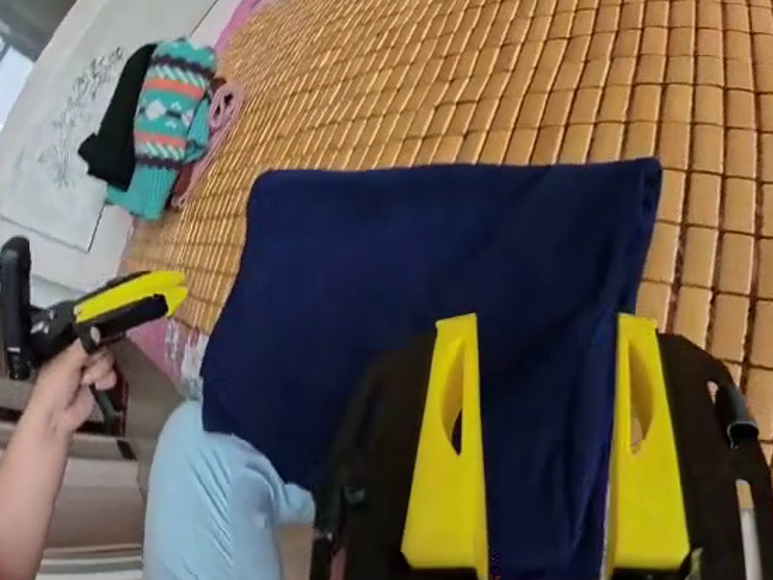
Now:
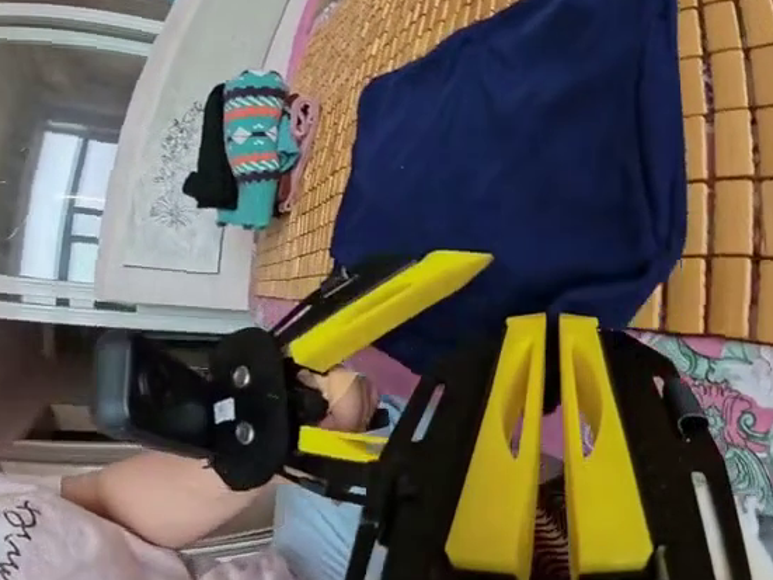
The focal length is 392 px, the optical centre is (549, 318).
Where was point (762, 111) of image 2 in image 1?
[719, 295]
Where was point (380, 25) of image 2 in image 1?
[337, 38]
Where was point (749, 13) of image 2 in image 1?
[732, 195]
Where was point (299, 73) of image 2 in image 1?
[229, 50]
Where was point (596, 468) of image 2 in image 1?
moved
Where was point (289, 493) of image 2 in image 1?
[159, 547]
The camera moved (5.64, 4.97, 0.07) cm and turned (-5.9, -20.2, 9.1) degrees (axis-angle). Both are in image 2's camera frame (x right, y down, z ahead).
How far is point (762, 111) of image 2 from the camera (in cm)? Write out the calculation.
Match in image 1: (719, 295)
Lens distortion: too large to triangulate
Depth by eye ~ 16.5 cm
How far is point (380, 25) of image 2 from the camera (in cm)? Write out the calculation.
Match in image 1: (337, 38)
Lens distortion: too large to triangulate
Depth by eye ~ 50.1 cm
